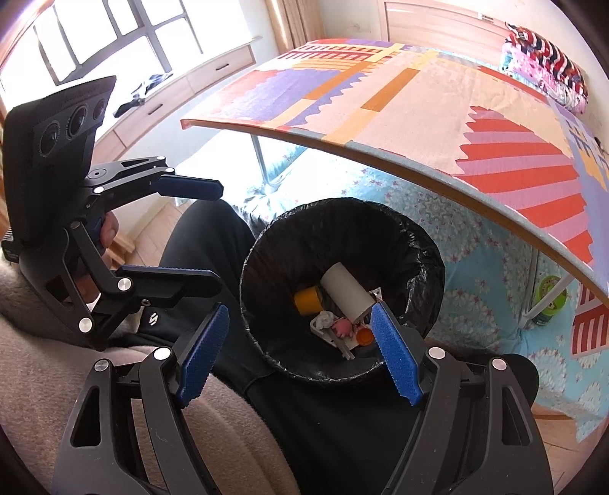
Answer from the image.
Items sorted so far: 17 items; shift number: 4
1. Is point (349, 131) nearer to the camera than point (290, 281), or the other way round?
point (349, 131)
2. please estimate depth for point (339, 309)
0.392 m
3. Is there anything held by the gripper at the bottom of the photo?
No, there is nothing between its blue-padded fingers.
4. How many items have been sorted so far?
So far, 17 items have been sorted.
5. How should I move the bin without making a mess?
Keep it upright and hold it firmly by the rim so the things inside don't spill out.
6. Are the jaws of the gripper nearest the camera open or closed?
They are open, with the two blue pads well apart.
